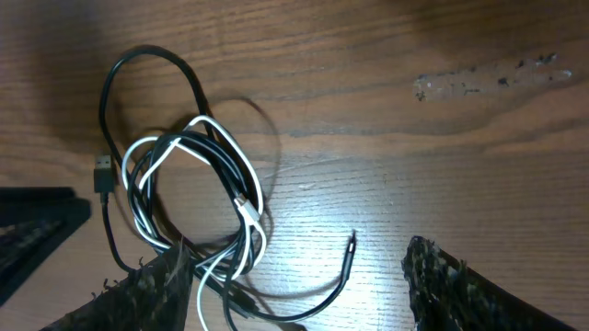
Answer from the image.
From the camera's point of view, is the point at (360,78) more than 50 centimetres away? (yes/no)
no
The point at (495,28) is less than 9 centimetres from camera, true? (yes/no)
no
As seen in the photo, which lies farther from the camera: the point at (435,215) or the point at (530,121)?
the point at (435,215)
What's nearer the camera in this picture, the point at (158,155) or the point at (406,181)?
the point at (406,181)
